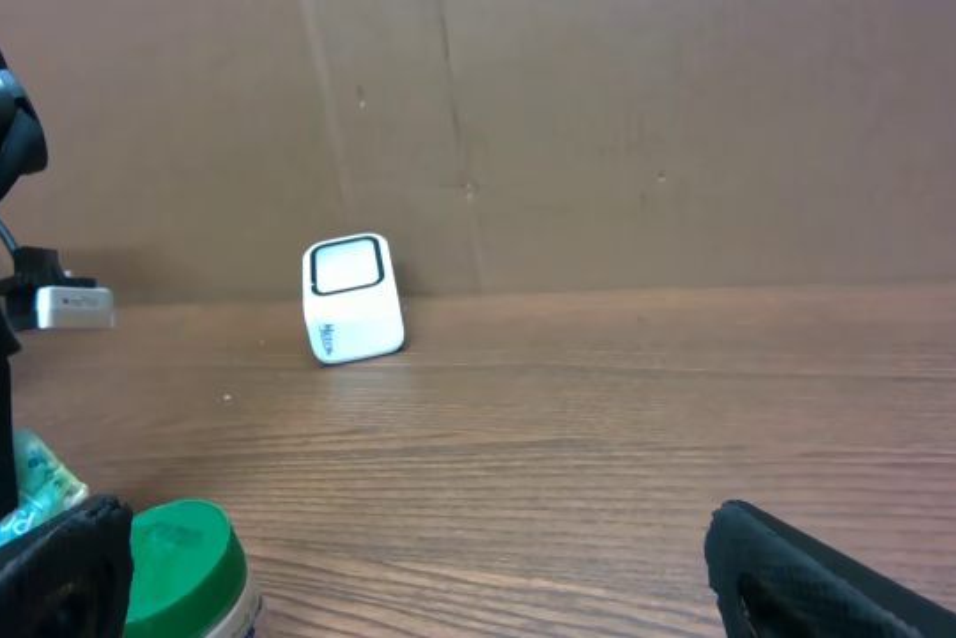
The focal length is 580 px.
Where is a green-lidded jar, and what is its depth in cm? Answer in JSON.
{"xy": [177, 566], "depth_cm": 23.7}
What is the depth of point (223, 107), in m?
0.65
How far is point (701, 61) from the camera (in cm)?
49.6
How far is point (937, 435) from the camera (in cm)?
34.8
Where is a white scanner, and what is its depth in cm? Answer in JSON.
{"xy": [353, 300], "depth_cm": 53.6}
